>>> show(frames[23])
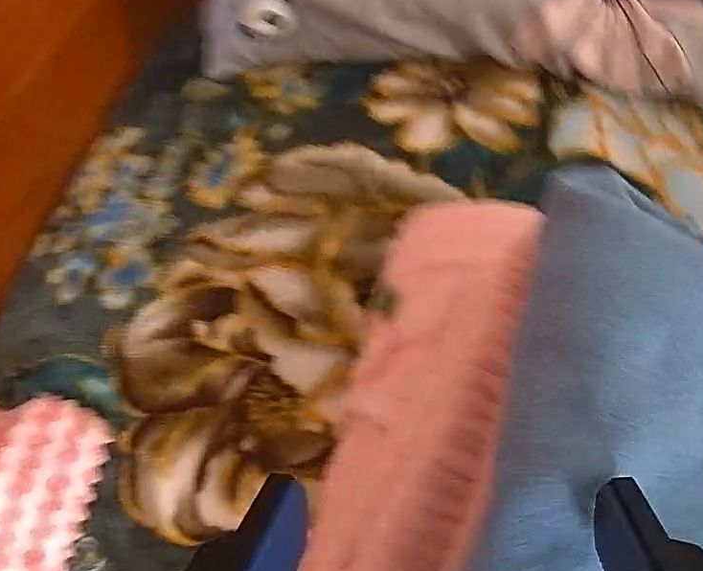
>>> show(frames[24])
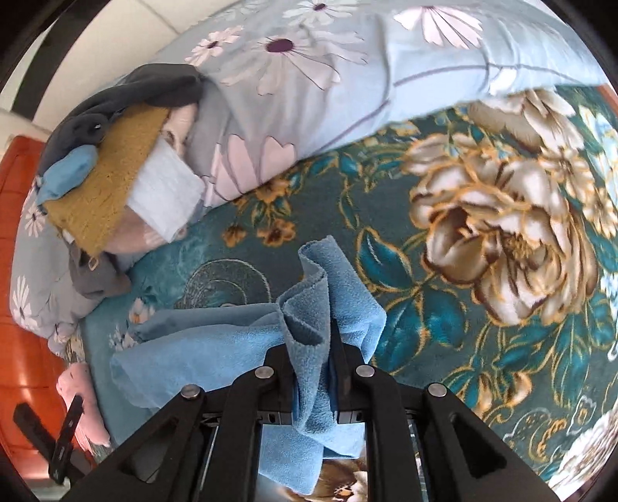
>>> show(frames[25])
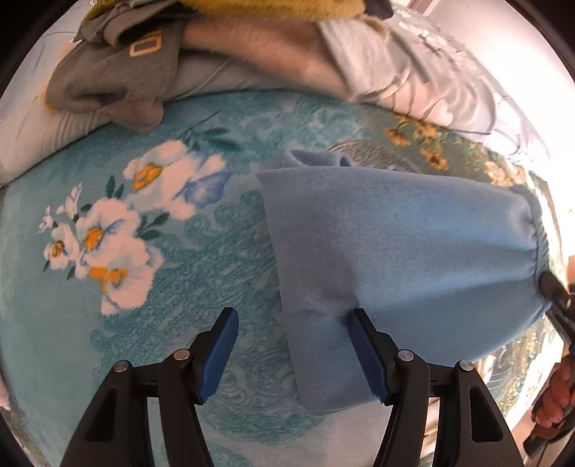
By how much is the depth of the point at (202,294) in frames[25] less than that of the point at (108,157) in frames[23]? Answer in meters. 0.183 m
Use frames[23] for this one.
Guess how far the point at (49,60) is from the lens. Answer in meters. 0.274 m
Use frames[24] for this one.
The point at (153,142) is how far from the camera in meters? 0.204 m
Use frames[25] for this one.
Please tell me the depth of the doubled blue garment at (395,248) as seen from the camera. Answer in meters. 0.114 m
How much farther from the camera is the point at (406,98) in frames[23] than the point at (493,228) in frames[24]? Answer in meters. 0.145 m
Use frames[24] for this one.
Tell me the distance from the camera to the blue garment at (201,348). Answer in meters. 0.160 m
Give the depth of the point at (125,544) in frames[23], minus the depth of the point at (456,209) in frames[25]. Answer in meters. 0.110 m
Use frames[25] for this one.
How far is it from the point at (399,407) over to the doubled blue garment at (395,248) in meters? 0.087 m
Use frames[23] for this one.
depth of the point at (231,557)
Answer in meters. 0.084 m
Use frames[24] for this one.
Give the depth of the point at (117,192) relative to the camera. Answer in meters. 0.187 m
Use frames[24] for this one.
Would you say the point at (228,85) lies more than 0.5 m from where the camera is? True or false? false
